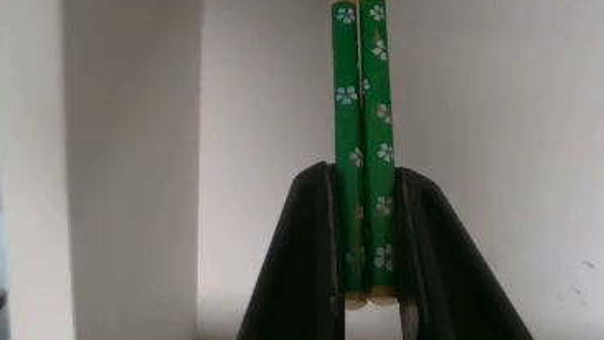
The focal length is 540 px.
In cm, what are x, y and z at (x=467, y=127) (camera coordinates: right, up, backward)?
(8.1, 2.0, -26.2)

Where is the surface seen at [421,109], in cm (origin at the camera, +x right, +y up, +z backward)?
(5.8, 2.9, -26.1)

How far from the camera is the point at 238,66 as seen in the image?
25.8cm

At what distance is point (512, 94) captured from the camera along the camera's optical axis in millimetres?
256

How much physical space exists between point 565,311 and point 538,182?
7.5cm

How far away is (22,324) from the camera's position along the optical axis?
6.32 inches

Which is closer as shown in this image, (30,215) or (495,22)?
(30,215)

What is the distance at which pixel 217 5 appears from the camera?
252mm

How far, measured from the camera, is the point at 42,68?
0.471 ft

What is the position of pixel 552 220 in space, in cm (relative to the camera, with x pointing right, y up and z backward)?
(12.9, -2.6, -27.2)

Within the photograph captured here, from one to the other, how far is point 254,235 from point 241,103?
0.225 ft

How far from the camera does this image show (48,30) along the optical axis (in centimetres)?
14.1

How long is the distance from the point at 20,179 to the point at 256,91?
12.9cm

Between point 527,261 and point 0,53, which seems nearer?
point 0,53

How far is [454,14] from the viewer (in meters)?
0.248

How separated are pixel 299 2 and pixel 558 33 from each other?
0.395 ft

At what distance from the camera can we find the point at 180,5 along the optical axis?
8.92 inches

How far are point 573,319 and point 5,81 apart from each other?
284mm

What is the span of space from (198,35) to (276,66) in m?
0.038

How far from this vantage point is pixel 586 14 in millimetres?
245

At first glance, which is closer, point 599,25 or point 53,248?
point 53,248
